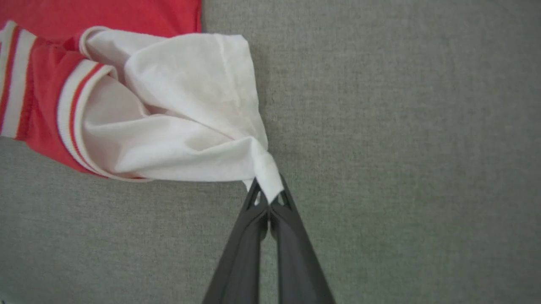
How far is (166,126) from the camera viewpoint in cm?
11.5

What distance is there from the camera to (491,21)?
13.8cm

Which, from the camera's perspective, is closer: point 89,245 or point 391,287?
point 391,287

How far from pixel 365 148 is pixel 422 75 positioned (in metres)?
0.061

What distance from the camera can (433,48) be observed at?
5.28 inches

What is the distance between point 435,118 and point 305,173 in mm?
88

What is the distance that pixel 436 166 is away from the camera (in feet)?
0.406

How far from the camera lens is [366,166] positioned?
0.417ft

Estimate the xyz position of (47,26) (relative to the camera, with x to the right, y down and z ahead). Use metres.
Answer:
(-0.180, -0.102, 0.159)

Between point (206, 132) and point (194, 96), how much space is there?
0.079 feet

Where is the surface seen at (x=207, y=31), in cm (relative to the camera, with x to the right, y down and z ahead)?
(-4.5, -8.7, 15.1)

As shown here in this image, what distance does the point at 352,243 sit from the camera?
123mm

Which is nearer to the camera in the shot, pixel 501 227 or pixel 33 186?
pixel 501 227

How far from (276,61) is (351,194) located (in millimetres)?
100

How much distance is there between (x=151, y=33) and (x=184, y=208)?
0.417 ft

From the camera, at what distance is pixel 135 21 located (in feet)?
0.497

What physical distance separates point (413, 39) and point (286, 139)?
109 millimetres

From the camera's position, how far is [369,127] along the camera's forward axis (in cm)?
13.0

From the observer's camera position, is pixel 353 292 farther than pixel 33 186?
No

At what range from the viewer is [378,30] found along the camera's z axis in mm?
139

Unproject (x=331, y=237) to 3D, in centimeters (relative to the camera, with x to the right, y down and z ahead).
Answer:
(3.8, 5.2, 12.5)
